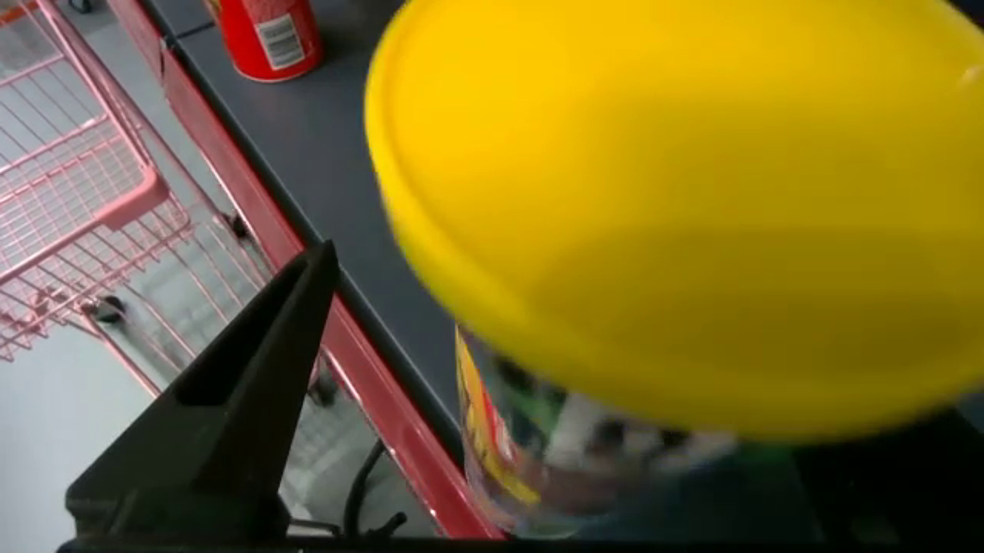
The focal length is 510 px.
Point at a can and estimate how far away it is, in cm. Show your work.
Position in the image: (268, 28)
Edges: (225, 41), (320, 41)
Apparent size = 320 − 225 = 95 px
True size ≈ 6.2 cm
Distance = focal length × true size / apparent size = 510 × 6.2 / 95 = 33.3 cm
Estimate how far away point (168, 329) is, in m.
1.20
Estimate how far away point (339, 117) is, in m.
0.35
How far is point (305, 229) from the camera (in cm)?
30.2
